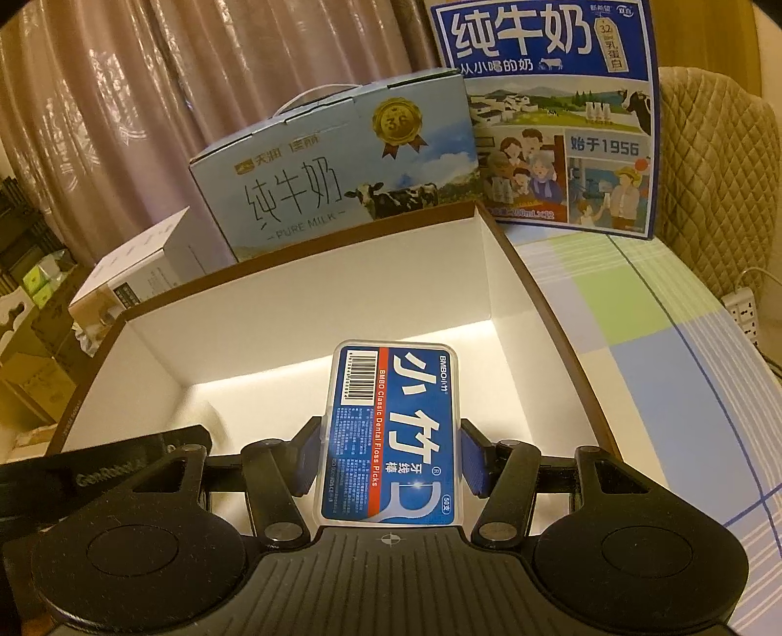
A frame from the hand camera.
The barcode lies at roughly 5.5 in from the camera.
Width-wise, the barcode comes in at 0.5 in.
